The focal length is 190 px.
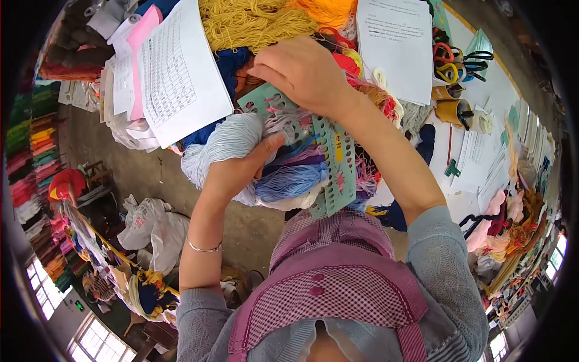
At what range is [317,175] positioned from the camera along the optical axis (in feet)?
0.96

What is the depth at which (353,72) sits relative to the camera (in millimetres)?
276

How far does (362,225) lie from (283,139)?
0.38 meters

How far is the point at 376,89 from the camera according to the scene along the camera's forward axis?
1.091 feet

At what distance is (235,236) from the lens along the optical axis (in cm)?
147.4

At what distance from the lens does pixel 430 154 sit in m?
0.47

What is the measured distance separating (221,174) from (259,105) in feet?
0.42

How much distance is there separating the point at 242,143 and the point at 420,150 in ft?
1.87

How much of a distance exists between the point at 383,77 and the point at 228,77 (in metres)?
0.37

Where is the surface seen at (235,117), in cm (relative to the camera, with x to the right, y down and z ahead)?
(-6.5, -8.3, 22.4)

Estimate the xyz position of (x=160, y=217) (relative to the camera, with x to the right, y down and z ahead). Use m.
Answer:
(-1.055, 0.289, 1.289)

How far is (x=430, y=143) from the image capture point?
46.2cm

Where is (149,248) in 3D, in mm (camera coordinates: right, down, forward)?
(-1257, 602, 1298)

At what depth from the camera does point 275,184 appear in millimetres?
296

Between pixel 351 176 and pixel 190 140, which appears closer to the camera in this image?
pixel 190 140

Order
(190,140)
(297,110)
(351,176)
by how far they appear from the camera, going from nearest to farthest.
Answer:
(297,110), (190,140), (351,176)

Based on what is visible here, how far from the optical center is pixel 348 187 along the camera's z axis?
352mm

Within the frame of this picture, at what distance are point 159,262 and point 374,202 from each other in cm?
135.3

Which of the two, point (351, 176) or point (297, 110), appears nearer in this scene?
point (297, 110)

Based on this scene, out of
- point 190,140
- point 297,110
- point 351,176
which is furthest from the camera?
point 351,176

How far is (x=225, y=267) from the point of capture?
168.1 centimetres

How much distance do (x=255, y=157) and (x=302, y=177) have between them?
3.42 inches
